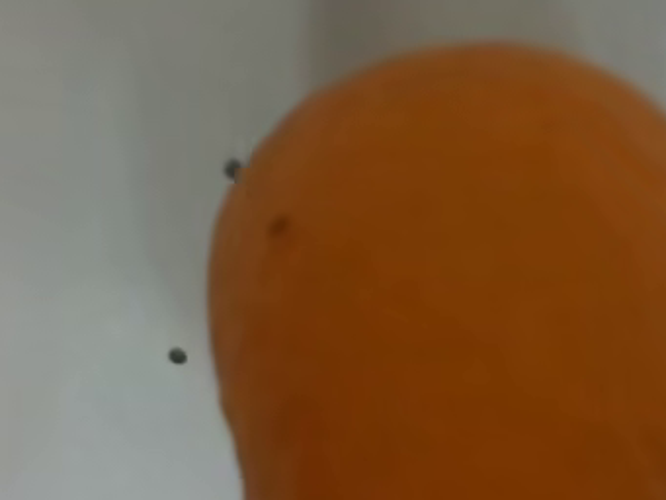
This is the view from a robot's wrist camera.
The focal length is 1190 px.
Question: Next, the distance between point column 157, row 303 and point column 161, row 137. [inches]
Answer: approx. 1.0in

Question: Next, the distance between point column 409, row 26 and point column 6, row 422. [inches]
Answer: approx. 3.4in

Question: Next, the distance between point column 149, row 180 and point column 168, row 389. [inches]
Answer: approx. 1.3in

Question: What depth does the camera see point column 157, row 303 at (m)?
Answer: approx. 0.179m

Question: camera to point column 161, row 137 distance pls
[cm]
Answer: approx. 16.9cm

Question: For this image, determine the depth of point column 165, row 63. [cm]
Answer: approx. 16.4cm

